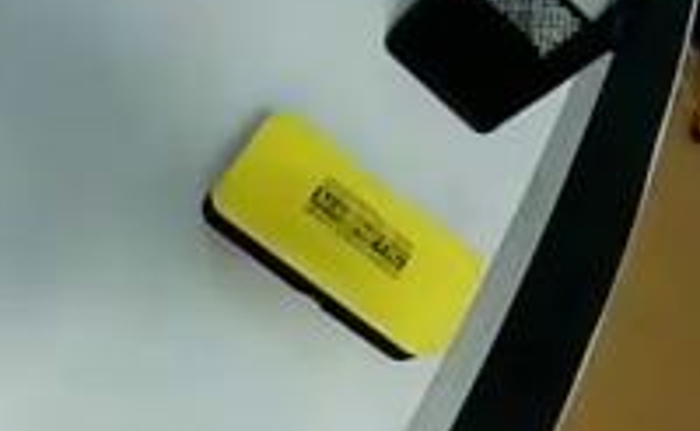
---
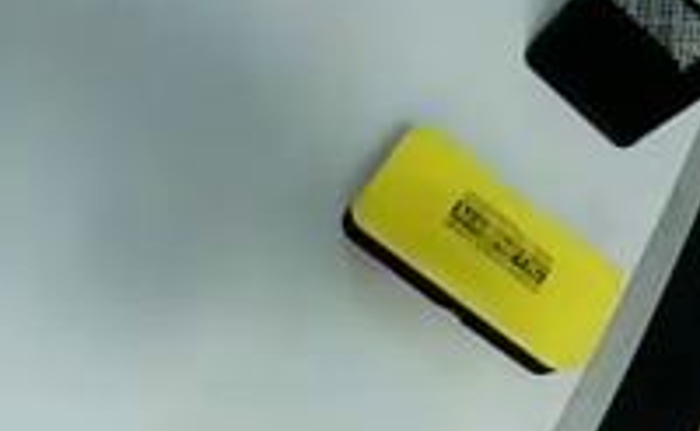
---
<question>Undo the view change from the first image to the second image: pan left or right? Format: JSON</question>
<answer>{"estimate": "right"}</answer>
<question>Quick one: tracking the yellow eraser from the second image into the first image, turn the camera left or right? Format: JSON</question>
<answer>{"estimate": "left"}</answer>
